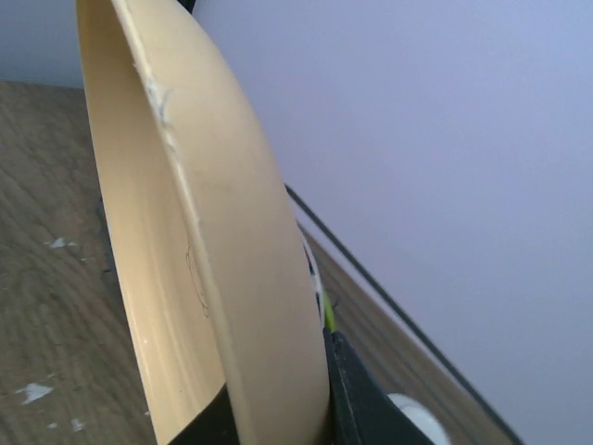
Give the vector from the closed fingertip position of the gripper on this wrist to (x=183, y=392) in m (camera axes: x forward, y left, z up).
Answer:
(0.070, 0.053, -0.044)

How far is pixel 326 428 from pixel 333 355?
0.046 ft

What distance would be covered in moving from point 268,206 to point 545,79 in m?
0.460

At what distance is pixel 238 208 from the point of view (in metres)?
0.062

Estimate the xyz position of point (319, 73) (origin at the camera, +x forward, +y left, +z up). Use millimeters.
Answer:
(571, -39, 236)

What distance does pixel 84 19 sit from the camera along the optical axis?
12.8 centimetres

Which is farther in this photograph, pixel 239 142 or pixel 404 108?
pixel 404 108

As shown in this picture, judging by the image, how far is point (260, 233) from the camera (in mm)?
65

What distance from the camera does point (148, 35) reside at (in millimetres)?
65

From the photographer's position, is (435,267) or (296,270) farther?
(435,267)

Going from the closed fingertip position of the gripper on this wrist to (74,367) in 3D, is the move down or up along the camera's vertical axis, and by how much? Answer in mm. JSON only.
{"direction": "down", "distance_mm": 92}

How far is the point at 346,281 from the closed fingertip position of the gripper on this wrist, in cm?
51.4

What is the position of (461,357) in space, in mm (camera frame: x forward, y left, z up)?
(520, -242, -195)

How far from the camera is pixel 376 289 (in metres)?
0.585

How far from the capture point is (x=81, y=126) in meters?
0.564

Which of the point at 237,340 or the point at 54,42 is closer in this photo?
the point at 237,340

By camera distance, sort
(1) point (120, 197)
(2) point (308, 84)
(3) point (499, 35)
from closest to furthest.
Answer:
(1) point (120, 197) < (3) point (499, 35) < (2) point (308, 84)

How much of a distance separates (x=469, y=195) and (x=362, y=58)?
0.245 metres

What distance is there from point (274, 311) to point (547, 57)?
474 mm

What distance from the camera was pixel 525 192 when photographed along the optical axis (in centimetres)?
43.0

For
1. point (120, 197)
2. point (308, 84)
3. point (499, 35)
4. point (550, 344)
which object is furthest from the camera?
point (308, 84)

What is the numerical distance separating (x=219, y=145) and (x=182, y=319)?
0.130 m

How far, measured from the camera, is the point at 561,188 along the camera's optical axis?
1.337 feet

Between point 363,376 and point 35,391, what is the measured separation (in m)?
0.328

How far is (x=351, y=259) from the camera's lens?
1.982 ft

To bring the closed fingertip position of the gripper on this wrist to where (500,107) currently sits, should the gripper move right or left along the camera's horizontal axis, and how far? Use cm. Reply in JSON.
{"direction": "right", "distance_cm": 24.5}

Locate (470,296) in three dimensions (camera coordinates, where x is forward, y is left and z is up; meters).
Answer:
(0.494, -0.241, -0.101)
